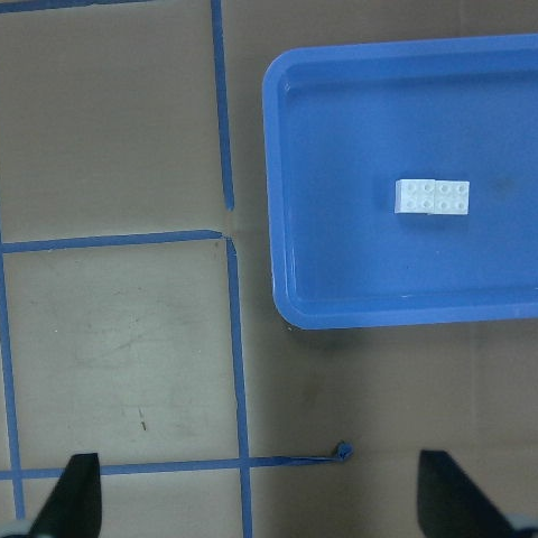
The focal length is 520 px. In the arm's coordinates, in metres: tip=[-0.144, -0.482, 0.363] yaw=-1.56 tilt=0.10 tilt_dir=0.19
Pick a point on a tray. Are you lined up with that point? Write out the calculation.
Tray: pixel (361, 118)
Spot straight below the gripper: (243, 320)
Gap right in the picture ≈ 0.121 m
Gap up in the picture ≈ 0.201 m
Picture right, in the arm's axes = (cos(yaw), sin(yaw)) = (cos(-1.56), sin(-1.56)) = (0.011, -1.000)
Picture up, in the arm's axes = (-sin(yaw), cos(yaw)) = (1.000, 0.011)
Move = gap right × picture right + gap up × picture up = 0.121 × (0.011, -1.000) + 0.201 × (1.000, 0.011) = (0.202, -0.119) m
Goal = tip + move = (-0.144, -0.482) + (0.202, -0.119) = (0.058, -0.601) m
Length of the move = √(0.202² + (-0.119)²) = 0.234 m
Lined up (within 0.02 m)? 0.234 ≥ 0.02, so no
